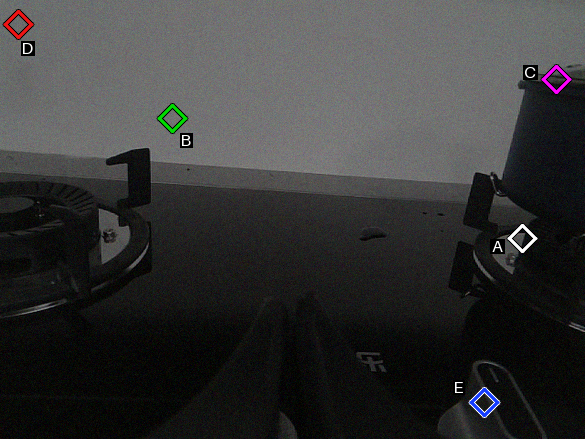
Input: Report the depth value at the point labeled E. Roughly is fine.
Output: 18cm
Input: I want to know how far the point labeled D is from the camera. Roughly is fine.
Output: 49cm
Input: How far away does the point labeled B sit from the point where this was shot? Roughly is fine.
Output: 54cm
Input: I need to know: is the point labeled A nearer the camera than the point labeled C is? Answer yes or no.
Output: no
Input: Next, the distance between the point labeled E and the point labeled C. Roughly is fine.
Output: 21cm
